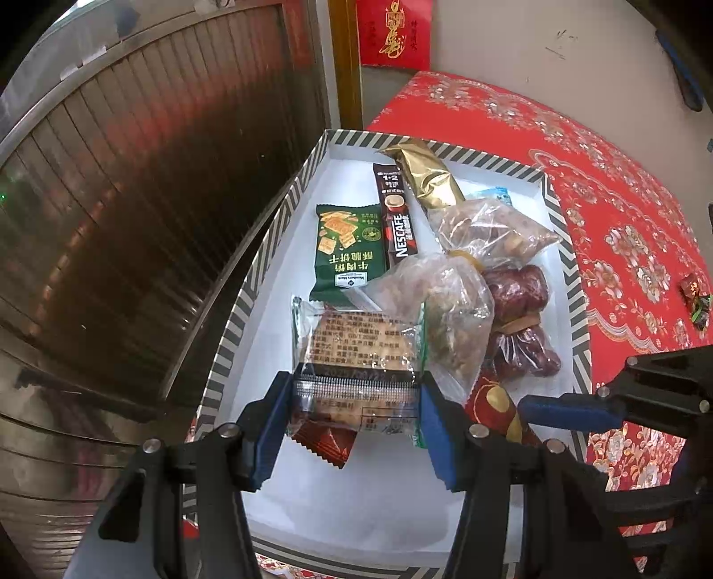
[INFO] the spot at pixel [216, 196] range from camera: 372 mm.
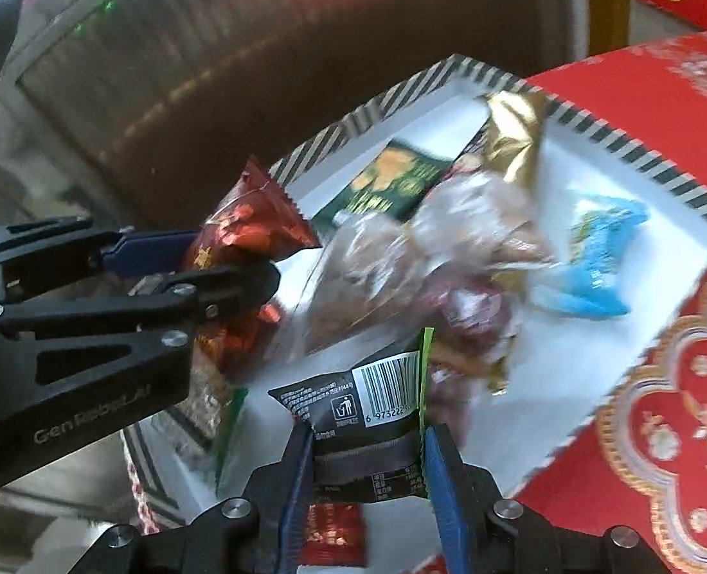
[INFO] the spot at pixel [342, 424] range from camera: 114 mm.
